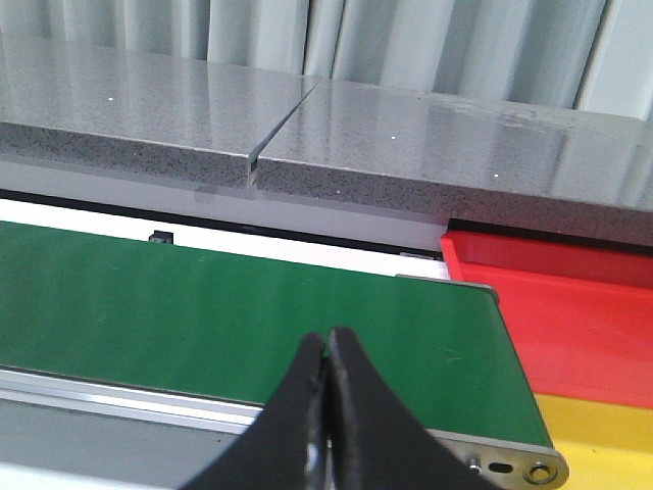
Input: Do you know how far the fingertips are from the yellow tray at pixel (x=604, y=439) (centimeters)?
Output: Around 31.4 centimetres to the yellow tray.
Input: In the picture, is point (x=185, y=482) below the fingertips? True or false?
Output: True.
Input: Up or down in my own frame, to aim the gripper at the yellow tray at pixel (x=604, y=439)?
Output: It's down in the gripper's frame.
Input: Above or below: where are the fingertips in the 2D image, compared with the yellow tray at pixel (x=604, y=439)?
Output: The fingertips appear above the yellow tray at pixel (x=604, y=439) in the 2D image.
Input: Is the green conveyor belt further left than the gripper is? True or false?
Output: true
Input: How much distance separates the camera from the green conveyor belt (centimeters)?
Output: About 30.9 centimetres from the camera.
